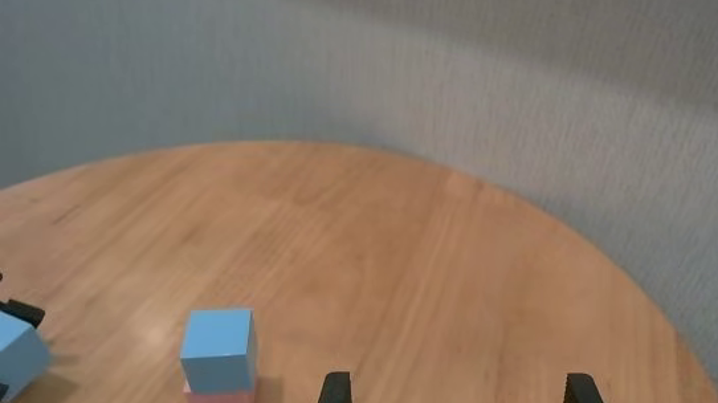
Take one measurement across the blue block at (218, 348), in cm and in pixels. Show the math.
Physical size ≈ 4.1 cm
Edge pixels: (218, 310), (218, 393)
Apparent size = 393 − 310 = 83 px
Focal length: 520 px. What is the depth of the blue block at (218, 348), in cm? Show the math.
Depth = focal length × physical size ÷ apparent size = 520 × 4.1 ÷ 83 = 25.7 cm
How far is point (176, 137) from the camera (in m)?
0.69
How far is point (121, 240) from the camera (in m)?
0.39
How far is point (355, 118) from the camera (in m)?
0.53
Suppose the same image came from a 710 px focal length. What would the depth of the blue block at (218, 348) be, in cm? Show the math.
Depth = focal length × physical size ÷ apparent size = 710 × 4.1 ÷ 83 = 35.1 cm
